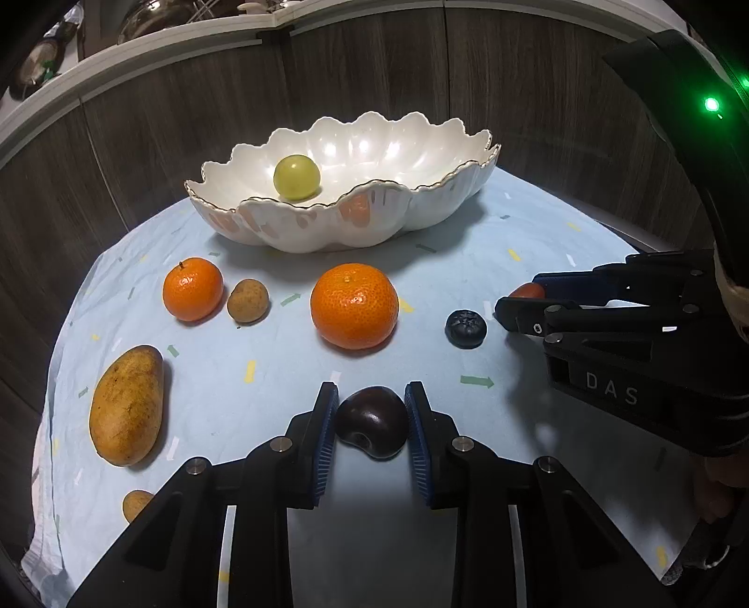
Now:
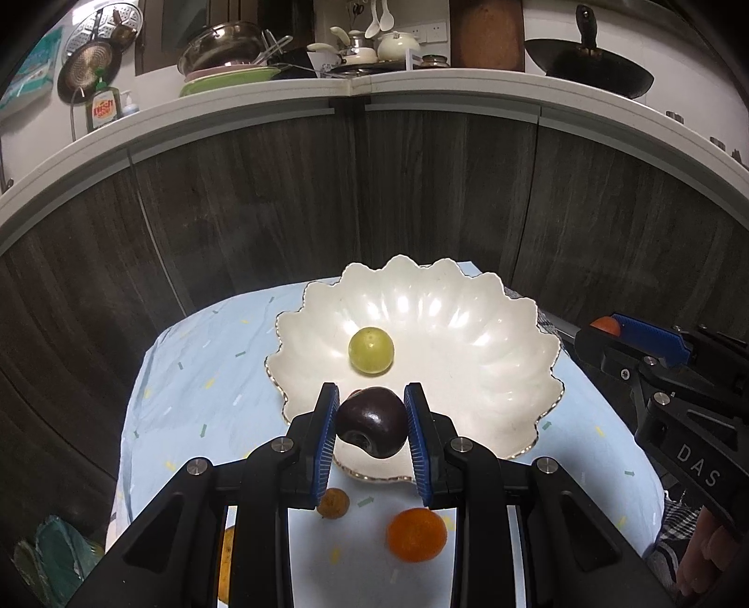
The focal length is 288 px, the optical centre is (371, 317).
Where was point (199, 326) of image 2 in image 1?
[141, 230]
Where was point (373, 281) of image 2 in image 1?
[299, 140]
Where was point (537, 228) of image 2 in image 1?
[462, 91]
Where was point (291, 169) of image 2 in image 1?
[224, 92]
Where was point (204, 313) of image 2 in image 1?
[147, 222]
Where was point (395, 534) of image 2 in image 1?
[317, 295]
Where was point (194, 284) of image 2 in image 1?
[139, 205]
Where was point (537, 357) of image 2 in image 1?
[473, 151]
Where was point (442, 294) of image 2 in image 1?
[369, 134]
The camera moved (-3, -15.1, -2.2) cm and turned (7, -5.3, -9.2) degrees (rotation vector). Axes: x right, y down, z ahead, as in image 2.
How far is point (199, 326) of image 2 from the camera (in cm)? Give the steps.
Match in image 1: (141, 230)
Lens distortion: too large to triangulate
Estimated depth ≈ 37.6 cm
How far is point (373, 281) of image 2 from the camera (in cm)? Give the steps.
Match in image 1: (299, 140)
Lens distortion: too large to triangulate
Estimated depth ≈ 36.3 cm
